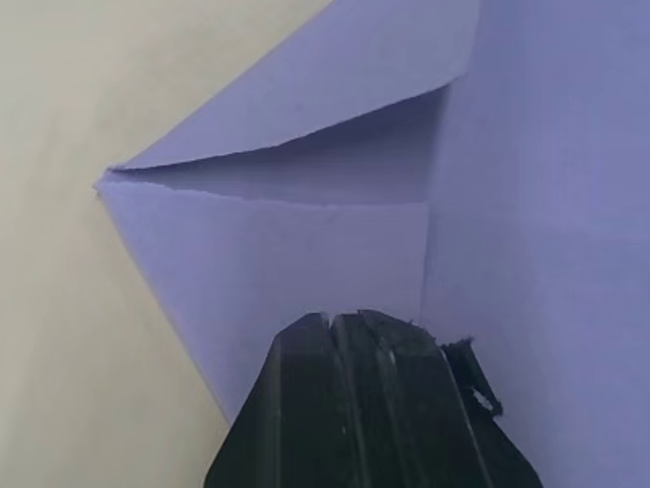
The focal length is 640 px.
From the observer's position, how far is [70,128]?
0.407 ft

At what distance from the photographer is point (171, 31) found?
0.448 ft

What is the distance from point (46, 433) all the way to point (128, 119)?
0.061 metres

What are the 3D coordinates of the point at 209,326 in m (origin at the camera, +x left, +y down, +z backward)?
(0.018, 0.013, -0.099)

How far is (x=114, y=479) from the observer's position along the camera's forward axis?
89 mm

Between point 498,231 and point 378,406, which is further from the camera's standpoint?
point 498,231

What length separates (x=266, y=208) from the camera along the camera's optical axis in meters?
0.103

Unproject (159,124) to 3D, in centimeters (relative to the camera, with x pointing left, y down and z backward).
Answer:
(3.1, -2.3, -12.0)

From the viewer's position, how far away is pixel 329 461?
0.058m

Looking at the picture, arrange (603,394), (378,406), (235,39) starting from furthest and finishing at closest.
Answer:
(235,39), (603,394), (378,406)

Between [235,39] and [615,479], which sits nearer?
[615,479]

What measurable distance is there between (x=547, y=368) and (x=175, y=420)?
55mm

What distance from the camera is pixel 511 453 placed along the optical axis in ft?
0.211

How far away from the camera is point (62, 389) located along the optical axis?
9.7cm

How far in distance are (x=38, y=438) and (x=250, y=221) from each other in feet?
0.152

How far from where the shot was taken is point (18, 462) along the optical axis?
0.091 m

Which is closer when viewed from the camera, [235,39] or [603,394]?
[603,394]

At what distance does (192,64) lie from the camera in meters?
0.130

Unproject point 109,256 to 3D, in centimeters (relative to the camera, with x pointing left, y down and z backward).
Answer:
(3.7, 0.2, -10.7)

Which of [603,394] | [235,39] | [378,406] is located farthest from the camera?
[235,39]

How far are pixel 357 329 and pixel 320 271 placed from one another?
24 millimetres

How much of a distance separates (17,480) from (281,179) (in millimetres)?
61

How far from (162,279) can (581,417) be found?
66mm
